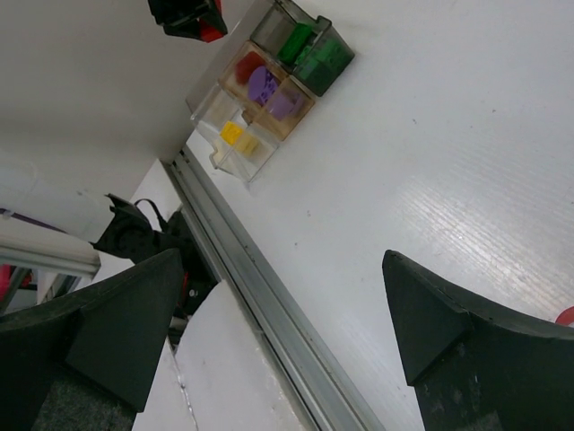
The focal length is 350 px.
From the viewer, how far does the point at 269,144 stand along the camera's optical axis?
1.659 feet

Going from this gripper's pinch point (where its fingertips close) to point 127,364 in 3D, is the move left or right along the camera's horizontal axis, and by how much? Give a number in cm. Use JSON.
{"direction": "left", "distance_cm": 4.3}

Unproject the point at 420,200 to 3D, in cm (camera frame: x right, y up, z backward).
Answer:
(12.3, 1.2, -34.4)

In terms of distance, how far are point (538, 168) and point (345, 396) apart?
265 millimetres

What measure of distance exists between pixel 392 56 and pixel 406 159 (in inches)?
5.84

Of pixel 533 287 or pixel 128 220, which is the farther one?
pixel 128 220

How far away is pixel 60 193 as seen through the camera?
413 millimetres

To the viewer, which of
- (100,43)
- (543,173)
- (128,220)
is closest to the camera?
(543,173)

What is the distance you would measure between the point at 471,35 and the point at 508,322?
386 millimetres

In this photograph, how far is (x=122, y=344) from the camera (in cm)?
10.0

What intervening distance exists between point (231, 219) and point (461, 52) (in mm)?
368

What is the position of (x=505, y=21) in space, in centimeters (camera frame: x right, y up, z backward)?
(20.9, 18.9, -34.5)

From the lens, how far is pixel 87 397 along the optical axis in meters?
0.084

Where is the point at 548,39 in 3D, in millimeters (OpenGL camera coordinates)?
(228, 155, -313)

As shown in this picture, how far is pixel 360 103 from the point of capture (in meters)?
0.438

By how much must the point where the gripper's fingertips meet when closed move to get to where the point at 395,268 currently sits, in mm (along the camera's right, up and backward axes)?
(43, -2, 19)

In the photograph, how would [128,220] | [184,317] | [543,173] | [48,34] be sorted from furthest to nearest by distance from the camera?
[48,34], [184,317], [128,220], [543,173]

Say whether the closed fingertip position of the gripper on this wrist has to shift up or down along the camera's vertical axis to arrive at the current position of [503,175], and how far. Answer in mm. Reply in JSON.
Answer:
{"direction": "up", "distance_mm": 51}

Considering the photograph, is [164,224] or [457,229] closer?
[457,229]

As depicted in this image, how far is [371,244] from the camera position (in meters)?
0.363

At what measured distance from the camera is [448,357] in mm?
86

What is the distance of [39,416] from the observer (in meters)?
0.071

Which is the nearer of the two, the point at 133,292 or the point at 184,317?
the point at 133,292

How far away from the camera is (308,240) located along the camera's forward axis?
1.386 feet

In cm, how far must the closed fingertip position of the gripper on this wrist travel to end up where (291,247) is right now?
28.9

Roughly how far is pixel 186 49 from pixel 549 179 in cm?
64.0

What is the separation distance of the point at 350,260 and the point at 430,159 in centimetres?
13.2
